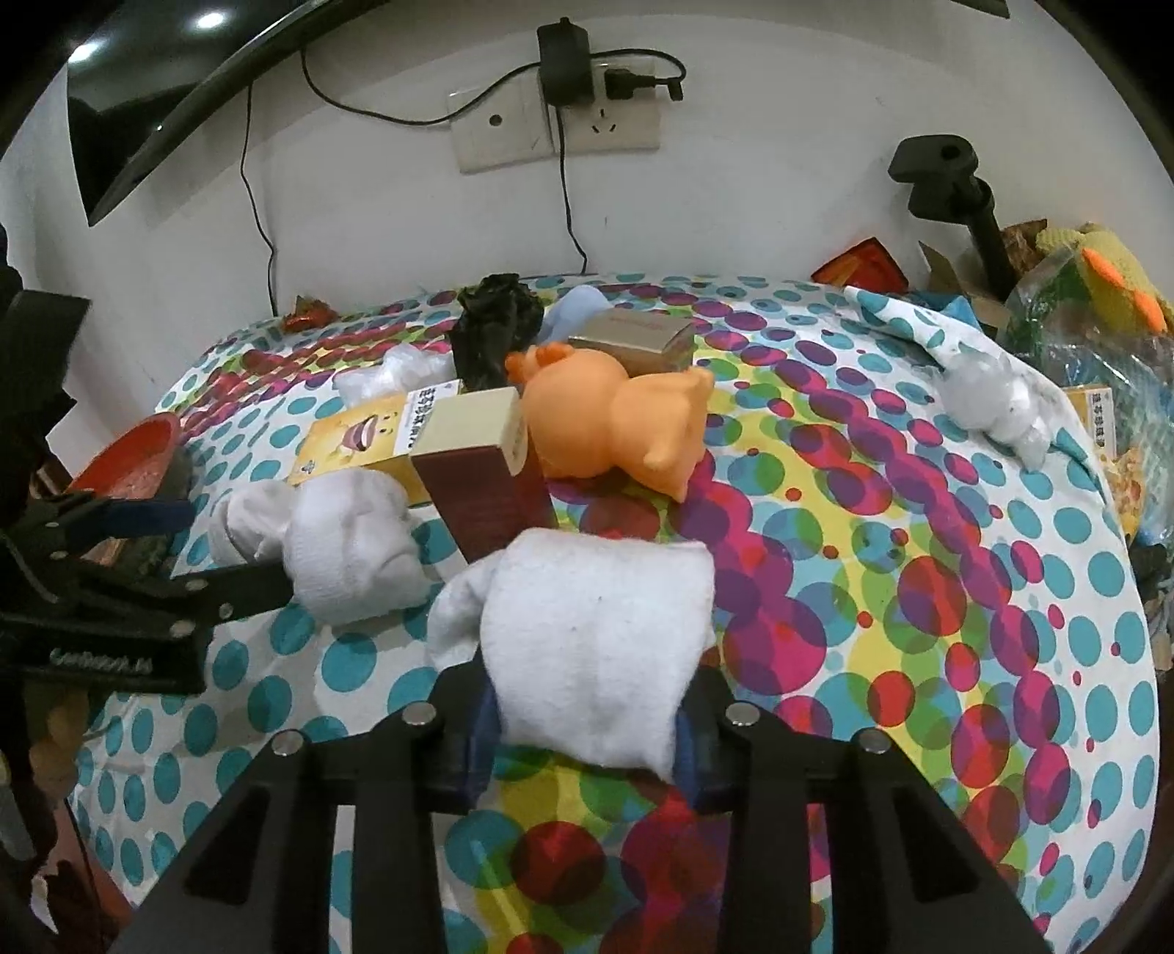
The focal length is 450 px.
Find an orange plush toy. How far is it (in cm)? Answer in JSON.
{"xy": [593, 419], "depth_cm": 15.8}
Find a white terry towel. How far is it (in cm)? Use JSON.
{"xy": [593, 630], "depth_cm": 8.9}
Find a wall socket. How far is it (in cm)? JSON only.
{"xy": [609, 124], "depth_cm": 25.6}
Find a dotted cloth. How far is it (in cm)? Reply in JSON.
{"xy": [923, 588], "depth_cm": 12.9}
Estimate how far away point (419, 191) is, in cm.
31.9
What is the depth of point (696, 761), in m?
0.066
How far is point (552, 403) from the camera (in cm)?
16.0
